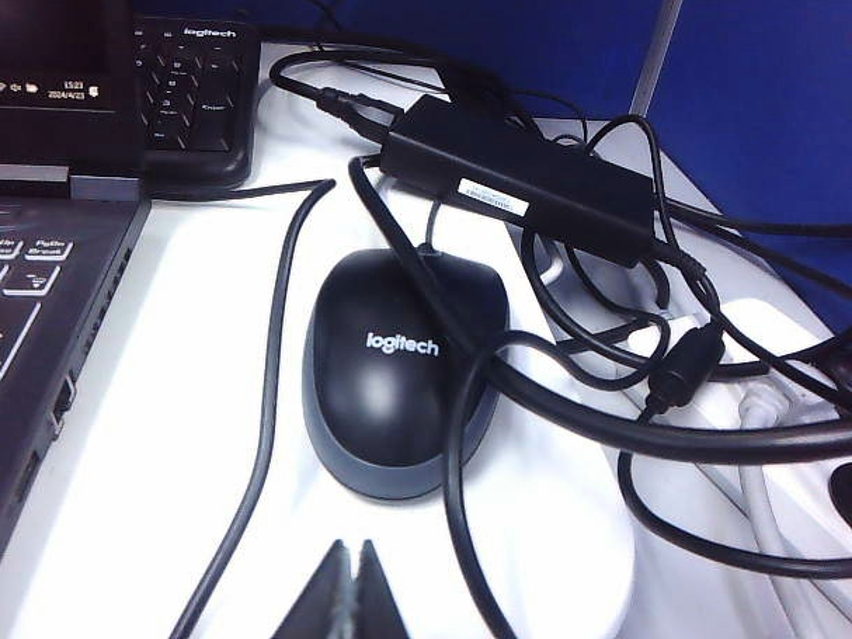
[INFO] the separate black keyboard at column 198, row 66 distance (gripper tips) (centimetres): 31
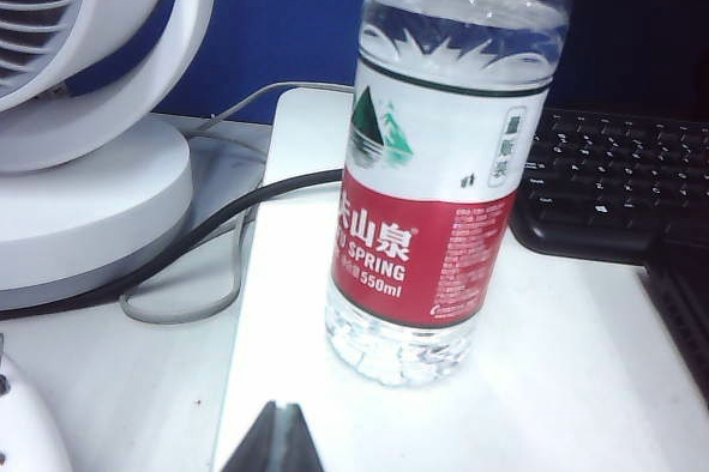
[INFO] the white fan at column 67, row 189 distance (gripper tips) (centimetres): 21
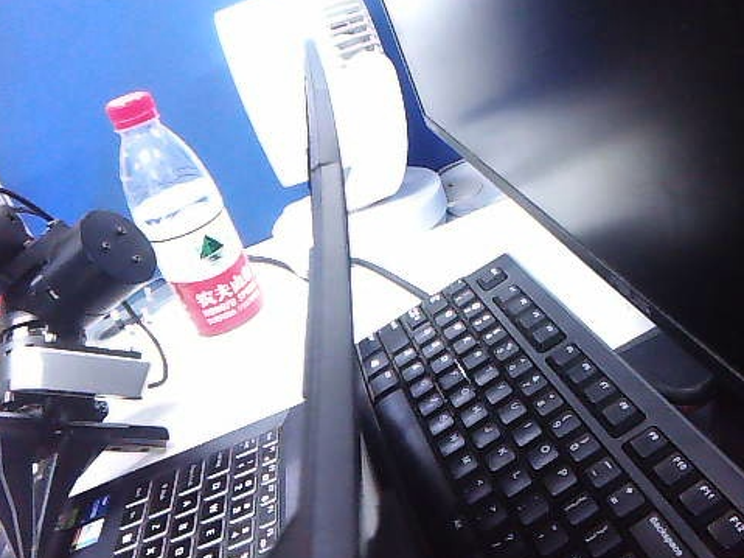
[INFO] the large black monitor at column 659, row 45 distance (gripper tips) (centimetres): 14
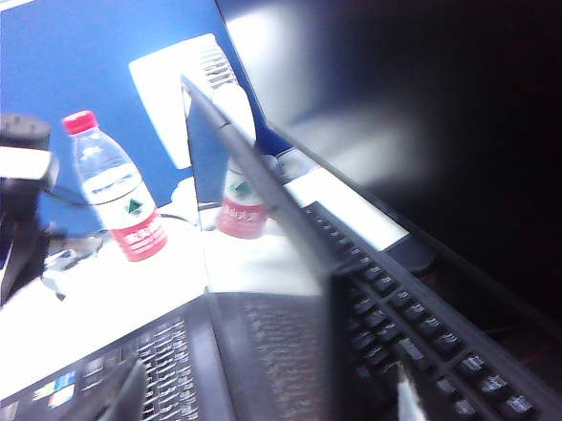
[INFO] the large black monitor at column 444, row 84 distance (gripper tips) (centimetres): 12
